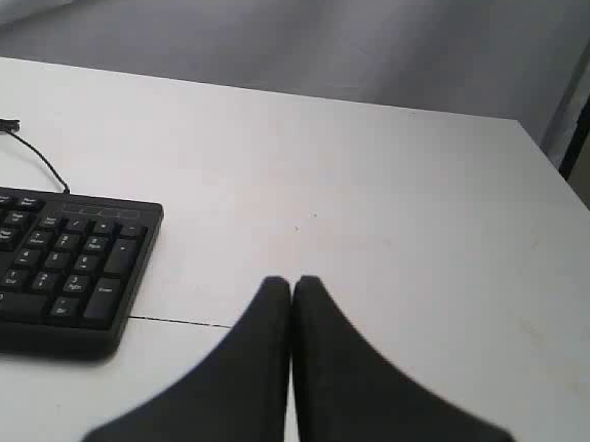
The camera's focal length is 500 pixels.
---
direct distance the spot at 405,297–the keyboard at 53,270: 25 centimeters.
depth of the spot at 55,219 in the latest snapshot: 36 centimeters.
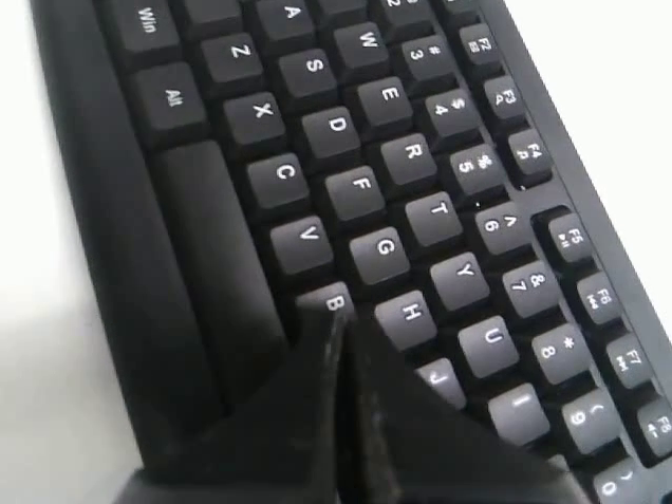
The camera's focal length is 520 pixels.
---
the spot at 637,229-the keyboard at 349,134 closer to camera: The keyboard at 349,134.
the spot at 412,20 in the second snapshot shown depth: 16 centimeters.
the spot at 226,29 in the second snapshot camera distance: 15 centimeters.
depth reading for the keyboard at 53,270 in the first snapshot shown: 32 centimeters.
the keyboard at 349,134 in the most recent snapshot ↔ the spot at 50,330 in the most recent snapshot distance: 9 centimeters.
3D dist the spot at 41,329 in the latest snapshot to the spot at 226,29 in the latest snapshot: 10 centimeters.
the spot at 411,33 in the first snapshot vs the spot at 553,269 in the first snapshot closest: The spot at 553,269 in the first snapshot.
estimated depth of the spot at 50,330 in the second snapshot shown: 14 centimeters.
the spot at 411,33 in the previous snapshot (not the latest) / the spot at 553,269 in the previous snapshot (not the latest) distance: 63 centimeters.
